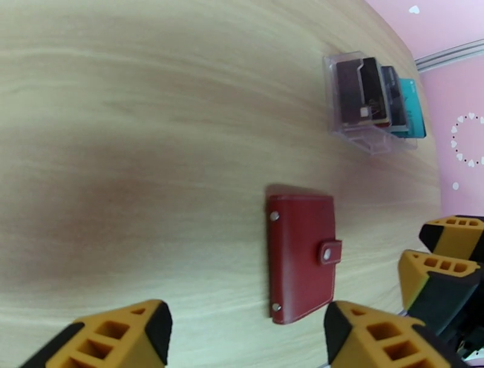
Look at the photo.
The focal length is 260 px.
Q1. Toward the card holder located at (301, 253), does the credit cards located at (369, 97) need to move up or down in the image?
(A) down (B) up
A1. A

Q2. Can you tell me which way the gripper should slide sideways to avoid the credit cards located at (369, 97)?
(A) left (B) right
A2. A

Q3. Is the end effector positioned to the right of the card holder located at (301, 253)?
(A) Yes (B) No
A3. B

